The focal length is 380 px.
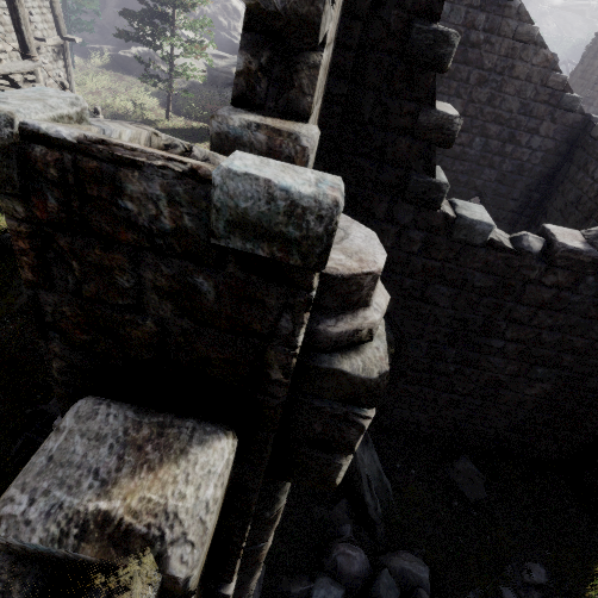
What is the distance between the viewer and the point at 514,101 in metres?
13.5

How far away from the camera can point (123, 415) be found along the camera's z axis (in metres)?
1.74

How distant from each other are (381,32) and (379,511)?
344 inches

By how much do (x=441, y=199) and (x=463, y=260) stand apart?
4.33ft

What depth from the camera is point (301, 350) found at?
1.97 metres

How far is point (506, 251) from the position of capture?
6.88m

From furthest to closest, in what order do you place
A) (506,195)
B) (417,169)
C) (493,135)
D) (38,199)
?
(506,195) → (493,135) → (417,169) → (38,199)

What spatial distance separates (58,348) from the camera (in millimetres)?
1932

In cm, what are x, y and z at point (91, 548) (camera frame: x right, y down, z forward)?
(-74, 89, 132)

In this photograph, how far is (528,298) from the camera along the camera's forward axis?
24.2 feet

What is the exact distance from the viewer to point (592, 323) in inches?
297

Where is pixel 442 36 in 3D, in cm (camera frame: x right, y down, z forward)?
(193, -352, 527)

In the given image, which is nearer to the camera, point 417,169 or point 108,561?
point 108,561

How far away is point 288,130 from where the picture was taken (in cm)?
285

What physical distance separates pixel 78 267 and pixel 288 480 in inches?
75.8

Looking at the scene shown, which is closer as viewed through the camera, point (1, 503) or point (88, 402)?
point (1, 503)

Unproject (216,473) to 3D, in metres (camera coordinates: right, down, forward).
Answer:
(-0.36, 0.76, 1.62)

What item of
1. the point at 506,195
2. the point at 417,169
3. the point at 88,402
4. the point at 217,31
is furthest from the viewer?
the point at 217,31

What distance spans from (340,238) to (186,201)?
95 cm

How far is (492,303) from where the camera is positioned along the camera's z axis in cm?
753

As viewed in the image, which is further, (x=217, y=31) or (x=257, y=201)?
(x=217, y=31)

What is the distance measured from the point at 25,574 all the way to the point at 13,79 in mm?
14433

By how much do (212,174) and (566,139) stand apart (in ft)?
55.7
